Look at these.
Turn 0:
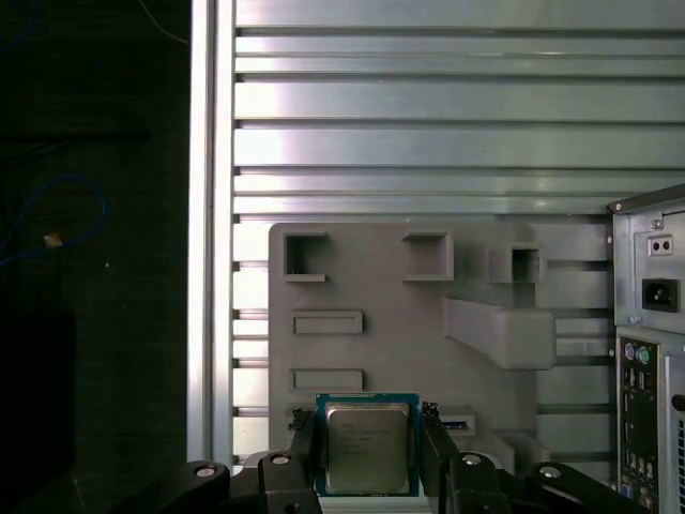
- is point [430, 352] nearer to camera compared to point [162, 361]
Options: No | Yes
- Yes
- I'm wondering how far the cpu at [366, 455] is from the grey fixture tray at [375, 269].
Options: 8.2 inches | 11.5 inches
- 8.2 inches
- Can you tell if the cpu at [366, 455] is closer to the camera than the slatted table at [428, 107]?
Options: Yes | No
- Yes
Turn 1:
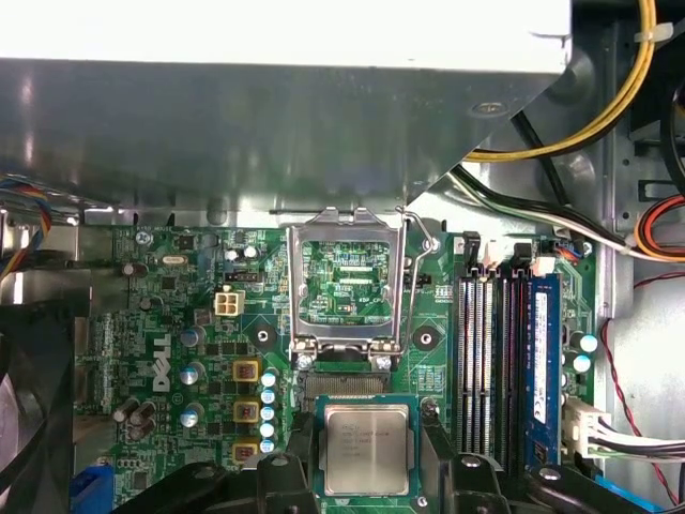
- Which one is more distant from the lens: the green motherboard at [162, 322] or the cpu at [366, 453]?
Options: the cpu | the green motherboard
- the green motherboard
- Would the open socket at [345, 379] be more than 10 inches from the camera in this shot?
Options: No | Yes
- No
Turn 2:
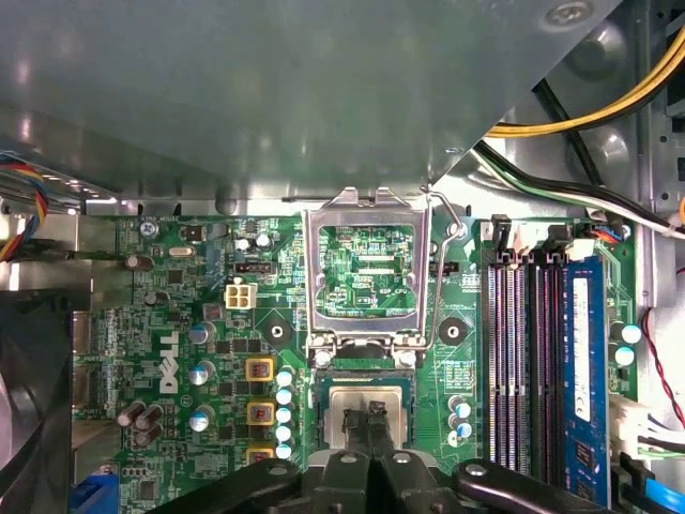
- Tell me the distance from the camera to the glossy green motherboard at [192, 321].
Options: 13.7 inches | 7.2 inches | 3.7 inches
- 7.2 inches
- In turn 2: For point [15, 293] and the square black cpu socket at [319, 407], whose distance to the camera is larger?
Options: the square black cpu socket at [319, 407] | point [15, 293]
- the square black cpu socket at [319, 407]
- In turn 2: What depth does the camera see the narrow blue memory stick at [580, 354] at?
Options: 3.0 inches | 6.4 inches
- 6.4 inches
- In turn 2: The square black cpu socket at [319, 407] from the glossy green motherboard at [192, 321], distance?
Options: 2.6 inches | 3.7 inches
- 2.6 inches
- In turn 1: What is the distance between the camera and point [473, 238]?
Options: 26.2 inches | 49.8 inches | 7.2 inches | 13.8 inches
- 7.2 inches
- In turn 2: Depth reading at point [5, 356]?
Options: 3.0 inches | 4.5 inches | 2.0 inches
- 4.5 inches
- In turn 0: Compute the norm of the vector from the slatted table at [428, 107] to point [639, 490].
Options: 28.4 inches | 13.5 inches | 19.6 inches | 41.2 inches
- 13.5 inches
